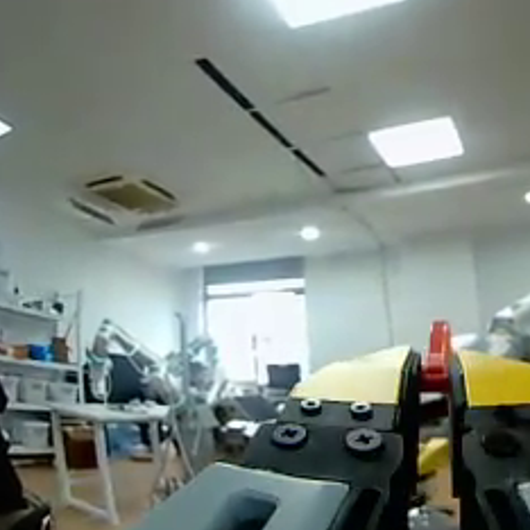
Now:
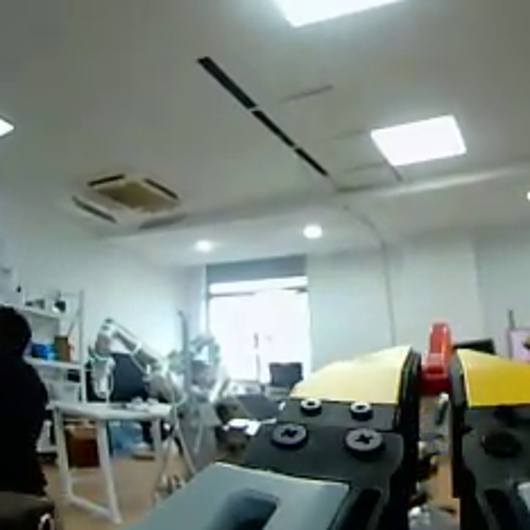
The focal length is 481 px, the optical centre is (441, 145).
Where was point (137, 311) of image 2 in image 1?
[134, 312]
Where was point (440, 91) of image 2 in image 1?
[438, 92]
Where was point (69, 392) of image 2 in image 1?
[66, 394]
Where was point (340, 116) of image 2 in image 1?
[338, 117]
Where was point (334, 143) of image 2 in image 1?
[331, 144]
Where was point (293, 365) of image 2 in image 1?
[291, 367]
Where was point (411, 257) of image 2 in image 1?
[408, 258]
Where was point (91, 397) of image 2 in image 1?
[89, 398]
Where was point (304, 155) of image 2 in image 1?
[302, 156]
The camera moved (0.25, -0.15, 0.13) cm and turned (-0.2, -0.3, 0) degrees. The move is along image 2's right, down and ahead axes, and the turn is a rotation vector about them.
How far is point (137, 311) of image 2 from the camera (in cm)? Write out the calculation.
In image 1: (134, 312)
Lens distortion: too large to triangulate
Estimated depth ≈ 459.6 cm
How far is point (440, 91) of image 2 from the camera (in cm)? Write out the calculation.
In image 1: (438, 92)
Lens distortion: small
Corrected for the turn = (438, 92) rotated by (0.2, 0.3, 0) degrees = (441, 90)
Shift in x = 441 − 440 = 1 px, too small to triangulate
Estimated depth ≈ 298.6 cm
